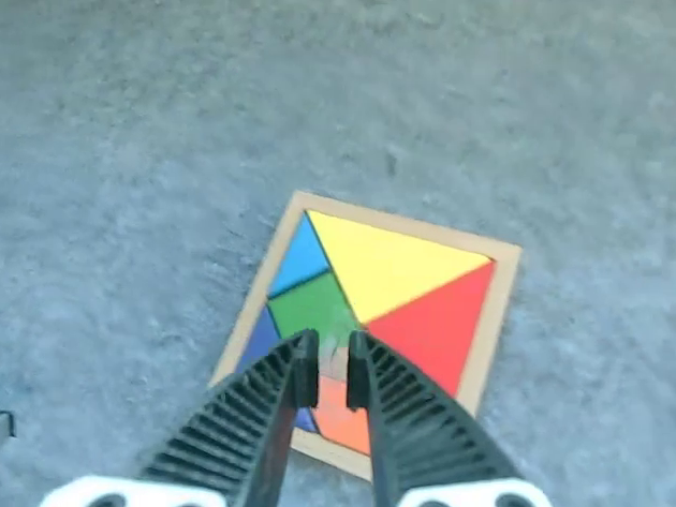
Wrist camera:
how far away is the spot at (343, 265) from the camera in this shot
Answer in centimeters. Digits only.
24.0

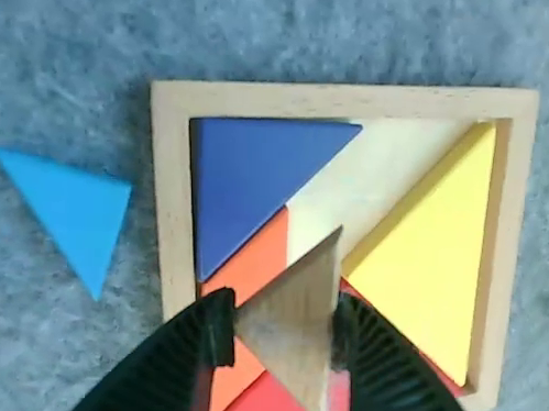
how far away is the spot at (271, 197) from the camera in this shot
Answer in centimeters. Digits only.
14.4

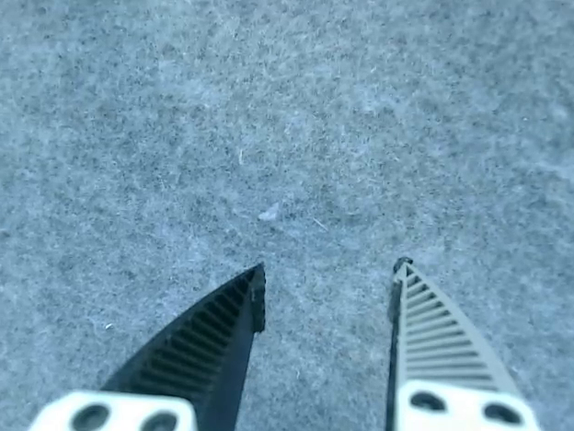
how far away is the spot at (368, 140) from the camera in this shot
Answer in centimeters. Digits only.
14.8

